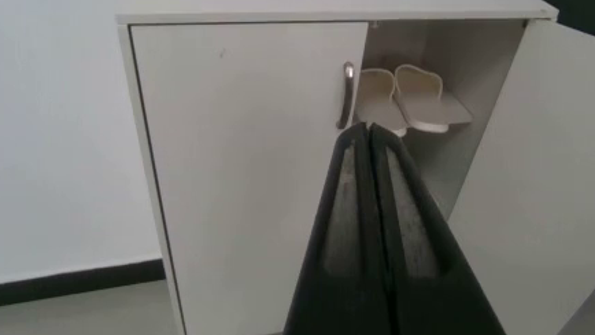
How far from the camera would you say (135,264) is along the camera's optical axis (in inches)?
37.54

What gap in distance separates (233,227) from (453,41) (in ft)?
1.456

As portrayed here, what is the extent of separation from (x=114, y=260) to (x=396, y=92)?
0.664 meters

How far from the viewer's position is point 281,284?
704 mm

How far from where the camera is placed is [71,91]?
27.35 inches

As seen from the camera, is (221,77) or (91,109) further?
(91,109)

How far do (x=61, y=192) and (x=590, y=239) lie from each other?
83.5 cm

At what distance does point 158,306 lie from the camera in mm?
956

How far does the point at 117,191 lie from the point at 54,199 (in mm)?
103

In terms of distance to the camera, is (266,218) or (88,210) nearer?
(266,218)

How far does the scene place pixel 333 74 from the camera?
0.472 metres

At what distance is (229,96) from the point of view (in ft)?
1.490

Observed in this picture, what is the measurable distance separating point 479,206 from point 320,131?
1.042ft

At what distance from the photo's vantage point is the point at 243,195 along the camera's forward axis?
549mm

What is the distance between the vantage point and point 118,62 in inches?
26.62

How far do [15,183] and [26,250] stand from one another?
0.166 m

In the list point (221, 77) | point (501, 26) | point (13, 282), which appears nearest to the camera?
point (221, 77)

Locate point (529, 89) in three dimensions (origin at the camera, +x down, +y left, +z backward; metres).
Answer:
(-0.098, -0.293, -0.540)

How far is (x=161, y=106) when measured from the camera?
0.439 meters

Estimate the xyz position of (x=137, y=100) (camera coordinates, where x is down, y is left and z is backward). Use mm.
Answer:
(-62, 146, -424)

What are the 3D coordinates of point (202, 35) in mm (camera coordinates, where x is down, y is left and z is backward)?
(-119, 85, -406)

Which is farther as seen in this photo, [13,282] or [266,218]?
[13,282]

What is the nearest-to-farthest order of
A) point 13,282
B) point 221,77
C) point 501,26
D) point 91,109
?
point 221,77
point 501,26
point 91,109
point 13,282
